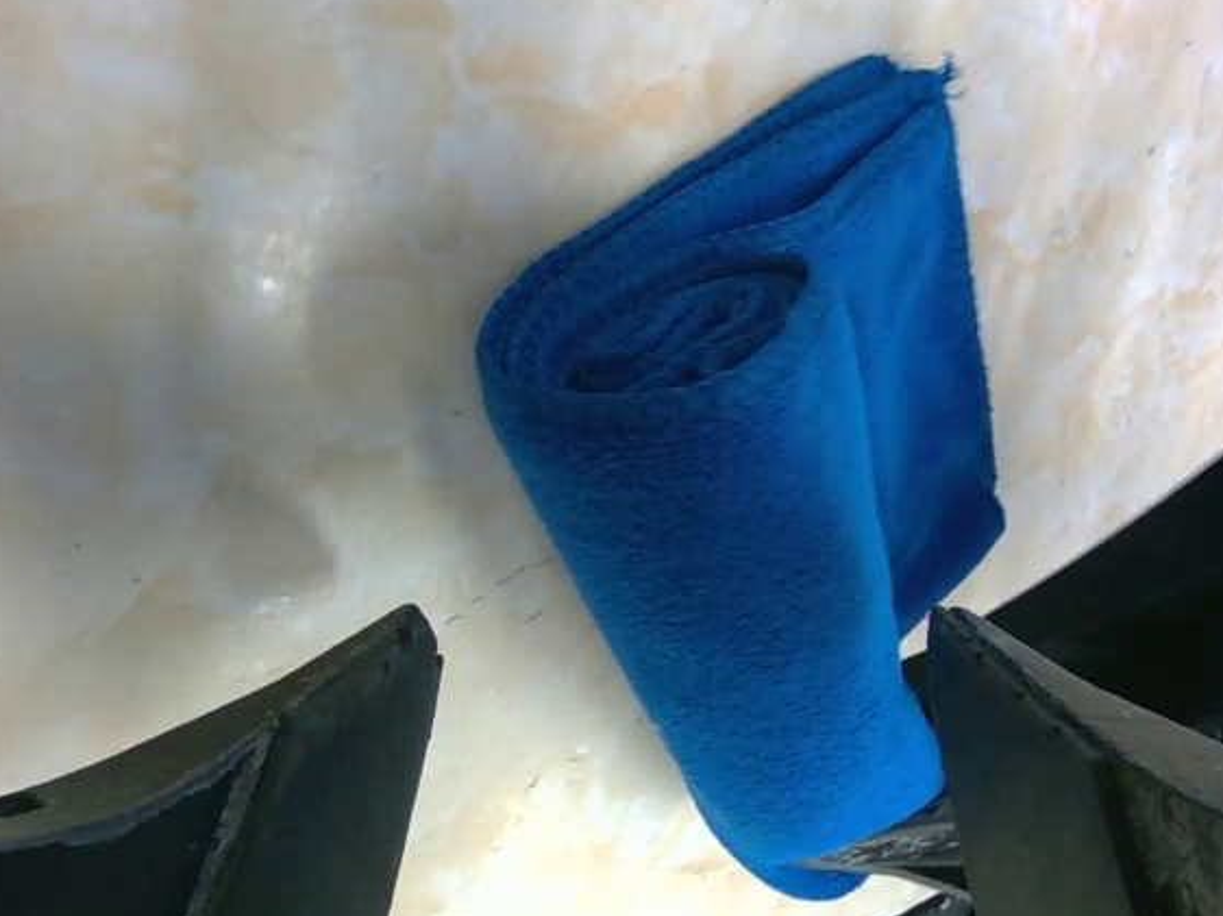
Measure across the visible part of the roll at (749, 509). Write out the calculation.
True span: about 17.5 cm
Edges: (706, 153), (796, 896)
Span in the image = sqrt((796 - 706)^2 + (896 - 153)^2) = 748 px
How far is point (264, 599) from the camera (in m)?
0.15
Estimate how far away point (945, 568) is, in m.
0.27
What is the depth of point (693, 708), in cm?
18.2
